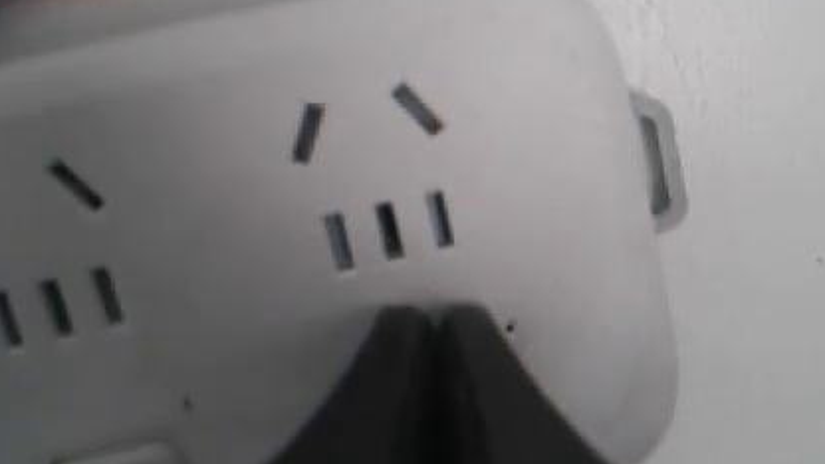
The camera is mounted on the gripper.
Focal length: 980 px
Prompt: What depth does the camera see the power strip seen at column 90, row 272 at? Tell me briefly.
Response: About 109 mm from the camera.

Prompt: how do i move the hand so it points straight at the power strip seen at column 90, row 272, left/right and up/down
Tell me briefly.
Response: 38 mm to the left and 23 mm up, then it's aligned.

